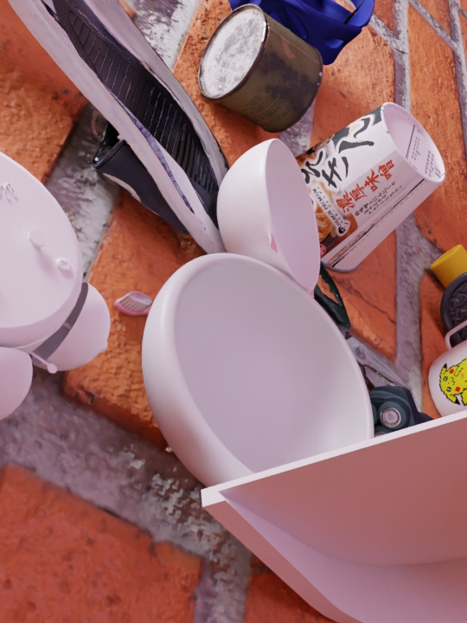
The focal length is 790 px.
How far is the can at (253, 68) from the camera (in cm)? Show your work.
Endpoints: (210, 37), (312, 104)
Physical span ≈ 11.1 cm
Span in pixels = √((312 − 210)² + (104 − 37)²) = 122 px
Distance from the camera = focal length × physical span / span in pixels = 790 × 11.1 / 122 = 71.9 cm
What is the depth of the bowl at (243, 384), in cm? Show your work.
Endpoints: (213, 253), (276, 467)
Physical span ≈ 14.3 cm
Span in pixels = √((276 − 213)² + (467 − 253)²) = 223 px
Distance from the camera = focal length × physical span / span in pixels = 790 × 14.3 / 223 = 50.7 cm
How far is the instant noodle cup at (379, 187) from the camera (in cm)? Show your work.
Endpoints: (317, 225), (438, 150)
Physical span ≈ 13.1 cm
Span in pixels = √((438 − 317)² + (225 − 150)²) = 142 px
Distance from the camera = focal length × physical span / span in pixels = 790 × 13.1 / 142 = 72.9 cm
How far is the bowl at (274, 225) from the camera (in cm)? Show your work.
Endpoints: (276, 139), (306, 292)
Physical span ≈ 11.8 cm
Span in pixels = √((306 − 276)² + (292 − 139)²) = 156 px
Distance from the camera = focal length × physical span / span in pixels = 790 × 11.8 / 156 = 59.8 cm
